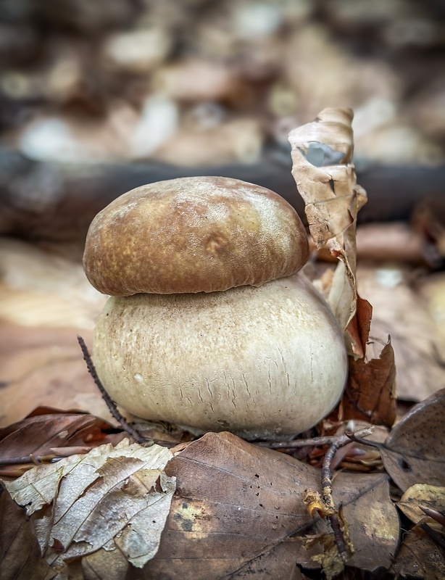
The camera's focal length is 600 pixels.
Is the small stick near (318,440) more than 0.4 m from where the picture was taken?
no

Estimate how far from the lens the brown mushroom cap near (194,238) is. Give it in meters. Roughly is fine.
0.16 m

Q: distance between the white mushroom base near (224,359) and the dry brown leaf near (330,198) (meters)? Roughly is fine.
0.05 m

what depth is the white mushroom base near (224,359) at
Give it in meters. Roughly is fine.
0.16 m

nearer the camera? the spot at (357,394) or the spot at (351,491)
the spot at (351,491)

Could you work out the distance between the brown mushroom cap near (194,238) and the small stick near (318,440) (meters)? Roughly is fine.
0.07 m

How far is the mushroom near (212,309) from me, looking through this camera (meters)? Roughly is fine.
0.17 m

